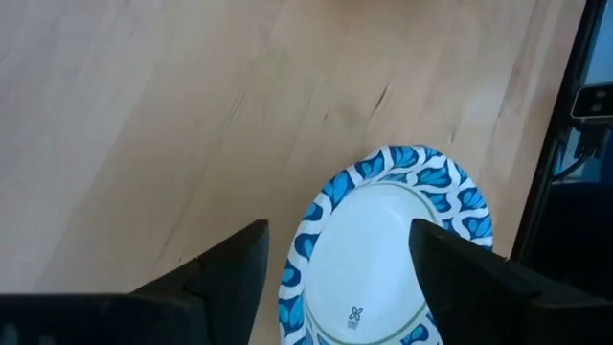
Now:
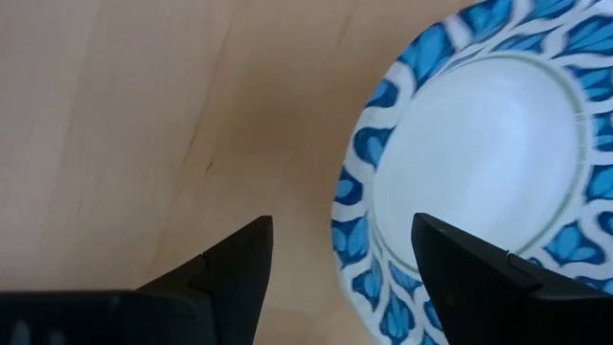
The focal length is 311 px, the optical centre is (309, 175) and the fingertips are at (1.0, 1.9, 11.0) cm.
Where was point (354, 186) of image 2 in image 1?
[295, 273]
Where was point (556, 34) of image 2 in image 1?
[412, 174]
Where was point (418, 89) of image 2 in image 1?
[333, 210]
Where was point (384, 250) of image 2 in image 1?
[313, 324]
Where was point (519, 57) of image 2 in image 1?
[395, 184]
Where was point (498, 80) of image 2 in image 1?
[385, 197]
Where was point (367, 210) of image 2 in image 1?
[303, 291]
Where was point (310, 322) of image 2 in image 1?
out of view
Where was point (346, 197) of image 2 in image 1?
[289, 281]
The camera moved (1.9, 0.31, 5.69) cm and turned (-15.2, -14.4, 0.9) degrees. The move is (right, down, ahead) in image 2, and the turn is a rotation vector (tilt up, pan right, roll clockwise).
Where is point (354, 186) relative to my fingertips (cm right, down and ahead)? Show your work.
In image 1: (295, 273)
Lens distortion: small
Corrected for the turn = (295, 273) rotated by (15.2, 14.4, -0.9) degrees = (374, 188)
Disparity in x = 374 - 354 = 20 px
Pixels from centre = 374 - 309 = 65 px
Depth = (focal length * move right - pixels from centre * move ahead) / disparity = (311 * 1.9 - 65 * 5.69) / 20 = (590.9 - 369.85) / 20 = 221.05 / 20 = 11.1 cm
Right of the camera = (x - centre x) * depth / focal length = (354 - 309) * 11.1 / 311 = 1.6 cm
Down from the camera = (y - centre y) * depth / focal length = (186 - 175) * 11.1 / 311 = 0.4 cm
From the fingertips = (right, down, depth) - fingertips = (1.6, 0.4, 11.1) - (1.0, 1.9, 11.0) = (0.6, -1.5, 0.1) cm
If I closed now, would that point be between the fingertips? maybe
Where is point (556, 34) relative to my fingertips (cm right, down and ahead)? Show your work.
In image 1: (412, 174)
Lens distortion: small
Corrected for the turn = (412, 174) rotated by (15.2, 14.4, -0.9) degrees = (515, 80)
Disparity in y = 80 - 34 = 46 px
Pixels from centre = 80 - 175 = -95 px
Depth = (focal length * move down - pixels from centre * move ahead) / disparity = (311 * 0.31 - (-95) * 5.69) / 46 = (96.41 - (-540.55)) / 46 = 636.96 / 46 = 13.8 cm
Right of the camera = (x - centre x) * depth / focal length = (556 - 309) * 13.8 / 311 = 11.0 cm
Down from the camera = (y - centre y) * depth / focal length = (34 - 175) * 13.8 / 311 = -6.3 cm
From the fingertips = (right, down, depth) - fingertips = (11.0, -6.3, 13.8) - (1.0, 1.9, 11.0) = (10.0, -8.2, 2.8) cm
If I closed now, would that point be between the fingertips? no
